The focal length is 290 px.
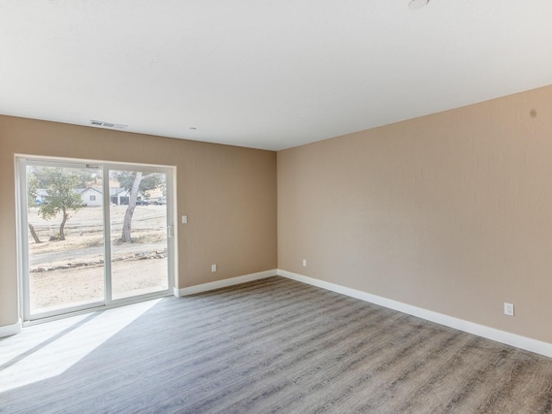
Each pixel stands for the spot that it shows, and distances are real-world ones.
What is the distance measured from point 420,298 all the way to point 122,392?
11.1ft

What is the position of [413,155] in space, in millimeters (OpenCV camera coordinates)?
(1769, -661, 3726)

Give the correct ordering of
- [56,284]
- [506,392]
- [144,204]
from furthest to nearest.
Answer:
[144,204]
[56,284]
[506,392]

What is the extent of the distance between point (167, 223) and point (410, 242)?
11.8ft

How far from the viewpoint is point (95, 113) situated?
329 cm

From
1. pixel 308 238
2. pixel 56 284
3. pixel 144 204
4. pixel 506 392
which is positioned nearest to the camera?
pixel 506 392

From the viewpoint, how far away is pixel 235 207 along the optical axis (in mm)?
5255

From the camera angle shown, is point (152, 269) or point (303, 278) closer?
point (152, 269)

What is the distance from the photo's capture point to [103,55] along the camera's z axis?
204 centimetres

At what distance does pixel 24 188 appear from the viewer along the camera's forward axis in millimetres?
3493

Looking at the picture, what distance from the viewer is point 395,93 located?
2.85 metres

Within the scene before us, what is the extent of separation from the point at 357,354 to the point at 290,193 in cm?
327

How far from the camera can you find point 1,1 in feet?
4.85

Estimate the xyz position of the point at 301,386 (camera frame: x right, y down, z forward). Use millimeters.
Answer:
(204, 1466, 2355)

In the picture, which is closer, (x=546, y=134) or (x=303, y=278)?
(x=546, y=134)

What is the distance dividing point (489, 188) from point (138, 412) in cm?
381

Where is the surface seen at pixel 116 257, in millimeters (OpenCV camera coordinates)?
(-2317, 734, 4170)

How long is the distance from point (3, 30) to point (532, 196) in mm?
4391

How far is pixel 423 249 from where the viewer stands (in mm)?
3650

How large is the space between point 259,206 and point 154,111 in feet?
9.06

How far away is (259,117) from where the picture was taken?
3.57 meters

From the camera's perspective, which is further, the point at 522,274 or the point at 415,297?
the point at 415,297

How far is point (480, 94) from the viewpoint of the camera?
2.92 meters
